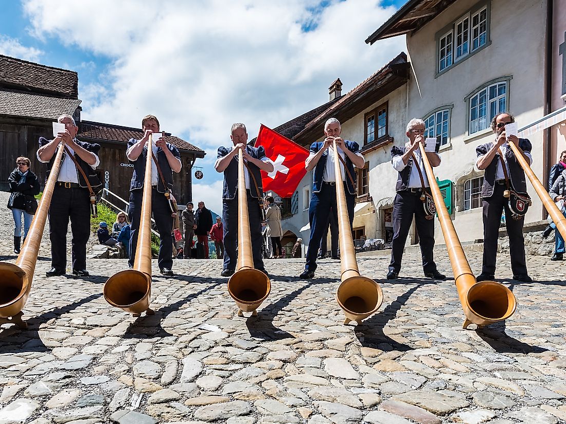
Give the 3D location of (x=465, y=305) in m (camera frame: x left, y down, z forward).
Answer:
(-1.10, 0.56, 3.00)

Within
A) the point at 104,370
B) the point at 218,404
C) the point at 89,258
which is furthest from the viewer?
the point at 89,258

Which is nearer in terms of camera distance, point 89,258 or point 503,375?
point 503,375

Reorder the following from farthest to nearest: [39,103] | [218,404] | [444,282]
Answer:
[39,103] > [444,282] > [218,404]

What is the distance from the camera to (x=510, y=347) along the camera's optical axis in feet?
9.73

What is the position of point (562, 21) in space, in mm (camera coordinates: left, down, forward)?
(-6968, -4765, 12483)

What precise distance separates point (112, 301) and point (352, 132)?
20.4 m

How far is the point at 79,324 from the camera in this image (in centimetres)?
344

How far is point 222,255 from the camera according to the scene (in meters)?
15.2

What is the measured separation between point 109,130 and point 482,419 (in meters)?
30.6

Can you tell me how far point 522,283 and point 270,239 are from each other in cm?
955

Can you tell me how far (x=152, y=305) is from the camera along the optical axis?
409 centimetres

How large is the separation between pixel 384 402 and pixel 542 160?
12.5 m

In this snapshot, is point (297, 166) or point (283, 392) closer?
point (283, 392)

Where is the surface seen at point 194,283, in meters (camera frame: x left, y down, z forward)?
(0.95, 0.77, 5.37)

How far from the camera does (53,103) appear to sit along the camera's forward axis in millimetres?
27306

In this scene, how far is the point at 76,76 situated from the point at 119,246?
2545 cm

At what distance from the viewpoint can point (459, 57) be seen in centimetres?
1603

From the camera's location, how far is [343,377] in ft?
8.06

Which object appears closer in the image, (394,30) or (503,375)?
(503,375)

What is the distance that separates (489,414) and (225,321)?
1937 mm

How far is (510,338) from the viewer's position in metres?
3.16

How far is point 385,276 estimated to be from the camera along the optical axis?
630 centimetres
